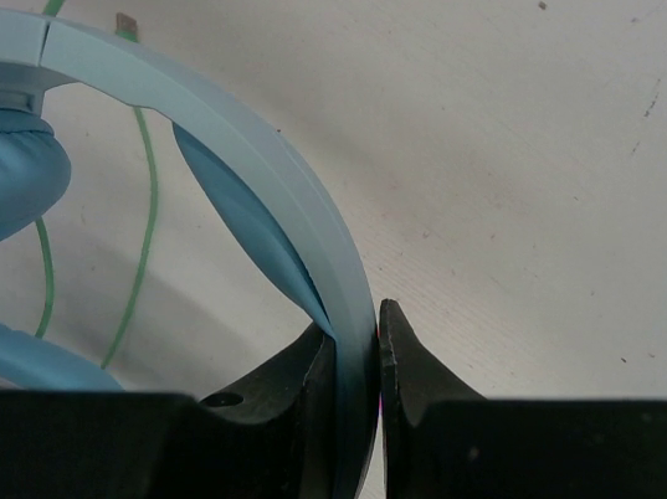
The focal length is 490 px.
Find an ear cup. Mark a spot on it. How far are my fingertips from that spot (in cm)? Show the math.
Where the fingertips would meet: pixel (363, 312), depth ≈ 14.9 cm
Ear cup: pixel (29, 170), depth ≈ 12.0 cm
Ahead = object depth − fingertip depth = 12.0 − 14.9 = -2.9 cm
Right of the fingertips ≈ -8.2 cm
Down from the fingertips ≈ -3.8 cm
Distance = √(ahead² + right² + down²) = √((-2.9)² + (-8.2)² + (-3.8)²) = 9.5 cm
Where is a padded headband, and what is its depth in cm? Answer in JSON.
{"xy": [261, 185], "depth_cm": 9.9}
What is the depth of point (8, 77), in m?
0.10
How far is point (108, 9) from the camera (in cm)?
33.1
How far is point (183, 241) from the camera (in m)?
0.32
